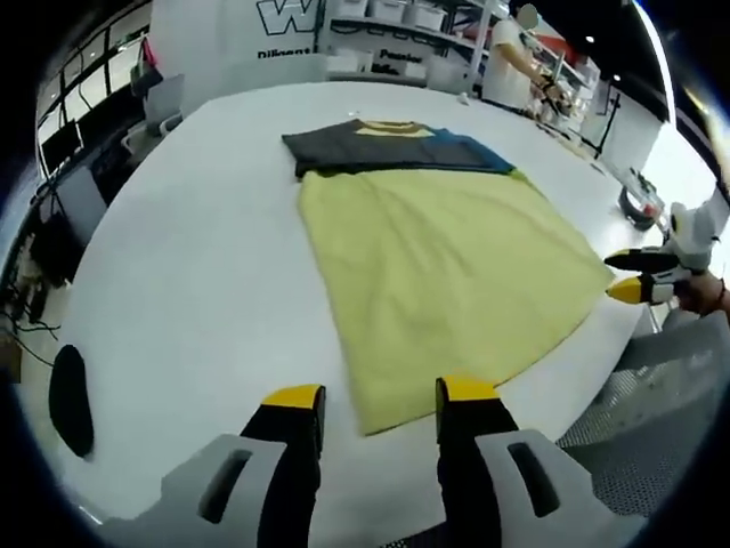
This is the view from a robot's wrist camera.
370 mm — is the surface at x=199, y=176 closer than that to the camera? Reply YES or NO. YES
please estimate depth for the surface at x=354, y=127 354 mm
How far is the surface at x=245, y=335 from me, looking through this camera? 135 mm
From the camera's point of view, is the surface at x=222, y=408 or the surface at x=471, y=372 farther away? The surface at x=471, y=372
